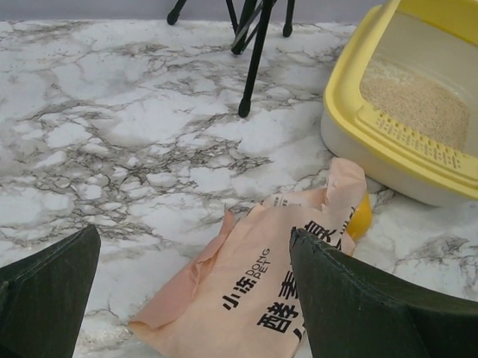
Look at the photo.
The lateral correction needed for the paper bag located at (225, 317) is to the right.
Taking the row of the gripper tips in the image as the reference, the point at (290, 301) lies below it.
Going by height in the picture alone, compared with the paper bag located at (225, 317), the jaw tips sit higher.
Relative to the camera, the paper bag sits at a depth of 9.2 inches.
